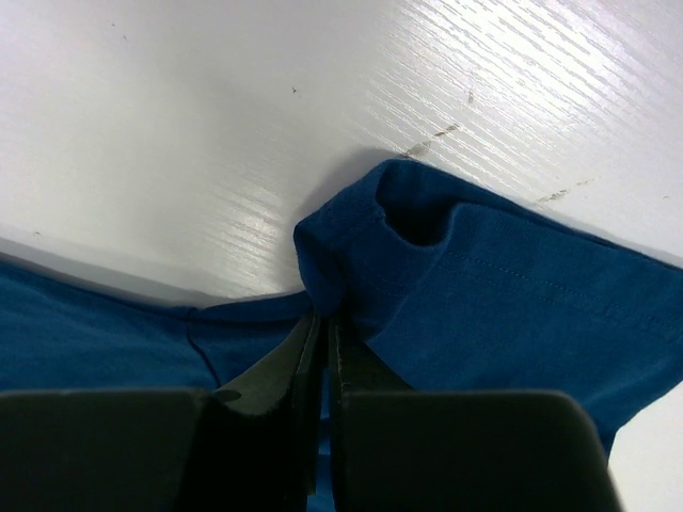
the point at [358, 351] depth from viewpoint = 3.9 inches.
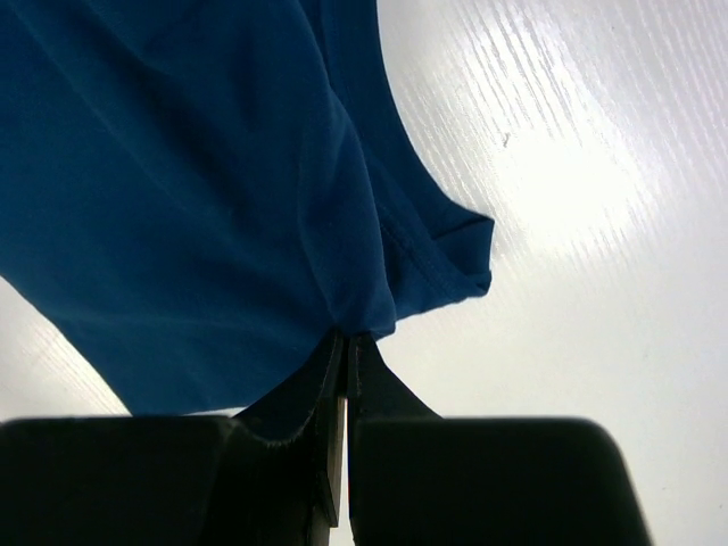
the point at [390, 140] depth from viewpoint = 7.8 inches.
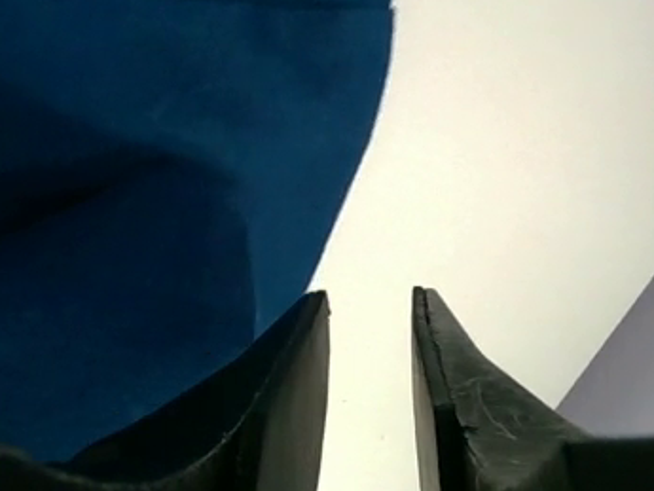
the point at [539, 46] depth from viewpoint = 9.0 inches.
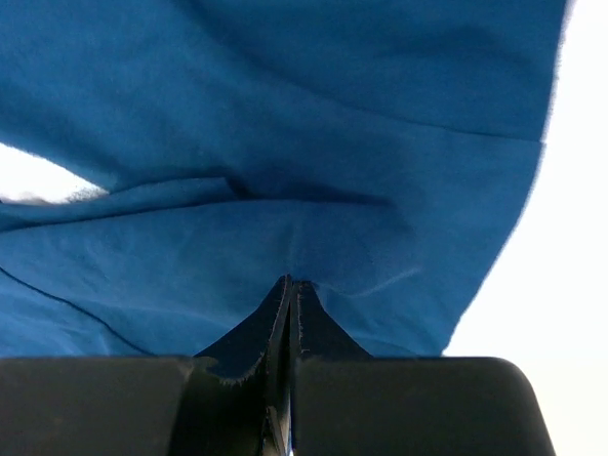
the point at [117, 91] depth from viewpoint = 6.2 inches.
